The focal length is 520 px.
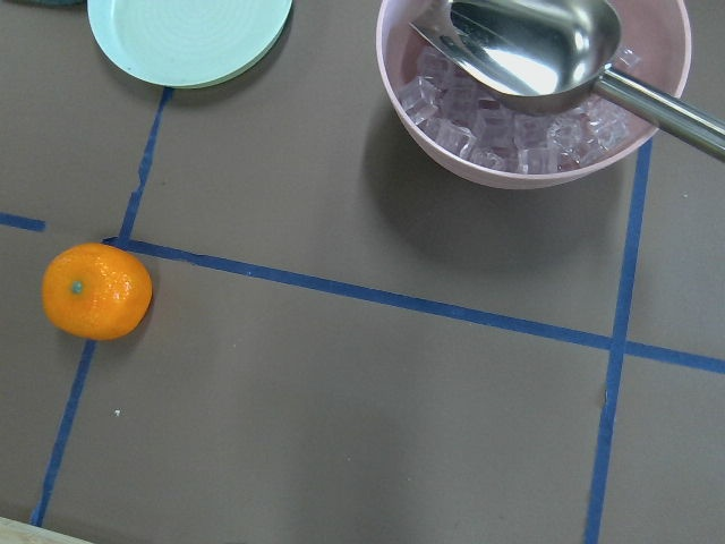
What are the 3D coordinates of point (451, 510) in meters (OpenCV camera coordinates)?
(0.064, 0.175, 0.381)

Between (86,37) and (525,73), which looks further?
(86,37)

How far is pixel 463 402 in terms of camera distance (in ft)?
1.292

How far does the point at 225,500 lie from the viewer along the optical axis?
1.296 ft

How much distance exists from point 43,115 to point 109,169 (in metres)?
0.086

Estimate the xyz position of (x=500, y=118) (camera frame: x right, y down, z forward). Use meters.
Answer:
(0.099, -0.110, 0.380)

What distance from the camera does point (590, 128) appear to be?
0.367 m

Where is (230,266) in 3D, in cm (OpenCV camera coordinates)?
(-10.9, -0.3, 42.8)

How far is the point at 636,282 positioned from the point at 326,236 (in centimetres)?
24.2

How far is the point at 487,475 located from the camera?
38.3 centimetres

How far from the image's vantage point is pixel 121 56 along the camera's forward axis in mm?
462

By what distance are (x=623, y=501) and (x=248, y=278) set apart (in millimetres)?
325

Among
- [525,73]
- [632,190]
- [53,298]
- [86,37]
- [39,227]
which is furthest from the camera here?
[86,37]

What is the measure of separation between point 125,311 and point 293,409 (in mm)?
146

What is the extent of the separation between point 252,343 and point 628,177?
326mm

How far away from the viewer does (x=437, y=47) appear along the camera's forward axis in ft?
1.191

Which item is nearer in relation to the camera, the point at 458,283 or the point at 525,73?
the point at 525,73

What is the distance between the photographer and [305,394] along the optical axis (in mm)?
405

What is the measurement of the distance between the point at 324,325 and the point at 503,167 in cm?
18.0

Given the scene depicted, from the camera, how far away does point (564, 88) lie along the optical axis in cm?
32.4

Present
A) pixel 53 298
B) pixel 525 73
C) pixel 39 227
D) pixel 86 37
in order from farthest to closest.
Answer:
pixel 86 37 > pixel 39 227 > pixel 53 298 > pixel 525 73

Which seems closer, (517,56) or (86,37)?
(517,56)

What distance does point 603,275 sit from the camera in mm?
402
